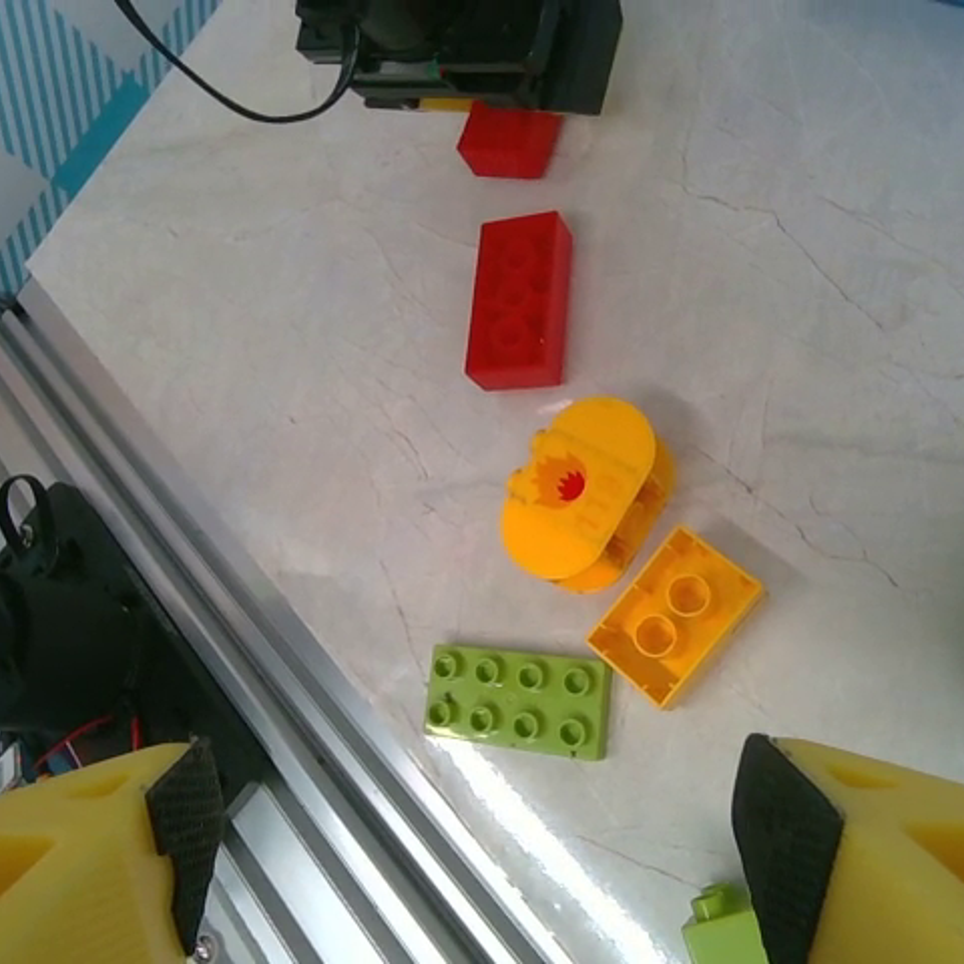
The green brick at pixel (523, 701) is the goal: which vertical direction on screen gets the red block at pixel (523, 260) there? Down
which way should the gripper go, right or left, to give the green brick at pixel (523, 701) more room? Left
Tell me: which way should the gripper move sideways to line up with the red block at pixel (523, 260), left or right? Right
